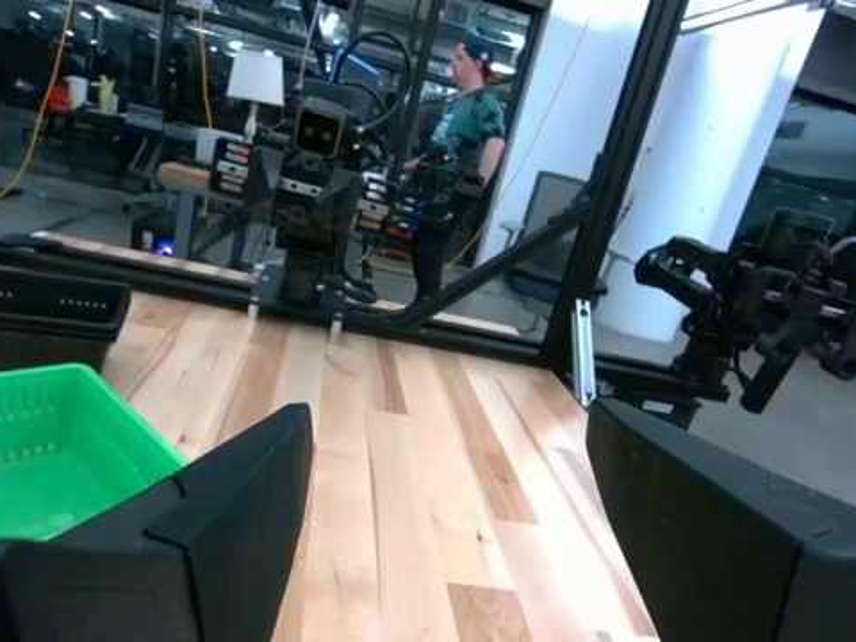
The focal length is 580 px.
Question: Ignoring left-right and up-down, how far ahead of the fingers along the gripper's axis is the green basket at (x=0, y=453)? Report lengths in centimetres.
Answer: 19.7 cm.

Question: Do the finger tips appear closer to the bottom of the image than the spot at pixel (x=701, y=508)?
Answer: No.

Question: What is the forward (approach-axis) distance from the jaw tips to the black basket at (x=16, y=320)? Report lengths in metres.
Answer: 0.314 m.

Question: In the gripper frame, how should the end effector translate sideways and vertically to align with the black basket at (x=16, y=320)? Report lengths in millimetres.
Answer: Left 300 mm; down 89 mm.

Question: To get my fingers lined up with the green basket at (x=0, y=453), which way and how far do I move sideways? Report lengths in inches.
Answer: Left 9.7 in.

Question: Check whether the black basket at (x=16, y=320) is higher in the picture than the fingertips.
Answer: Yes.

